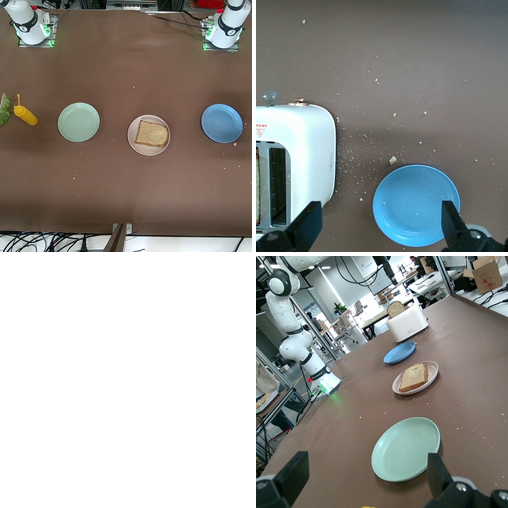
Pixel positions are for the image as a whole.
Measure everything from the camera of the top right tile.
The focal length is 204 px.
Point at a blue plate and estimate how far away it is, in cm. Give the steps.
Pixel: (415, 203)
Edges: (393, 240), (436, 169)
Apparent span = √((436 - 393)² + (240 - 169)²) = 83 px
Real span ≈ 19.6 cm
Distance = focal length · real span / apparent span = 204 · 19.6 / 83 = 48.2 cm
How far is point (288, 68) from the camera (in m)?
0.445
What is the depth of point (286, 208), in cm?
31.4
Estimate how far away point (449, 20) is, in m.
0.432
